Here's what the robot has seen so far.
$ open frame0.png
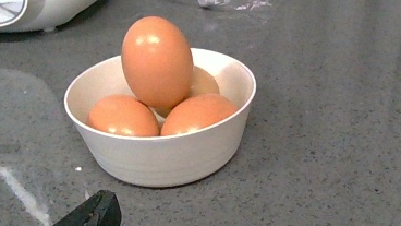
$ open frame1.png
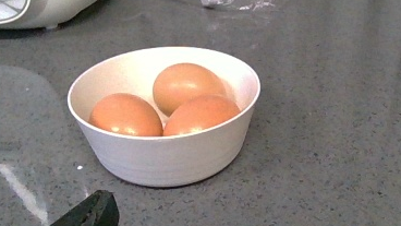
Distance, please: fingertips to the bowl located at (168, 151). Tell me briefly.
Distance is 5.5 inches.
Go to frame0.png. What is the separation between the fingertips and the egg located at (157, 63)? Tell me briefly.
I'd put it at 6.7 inches.
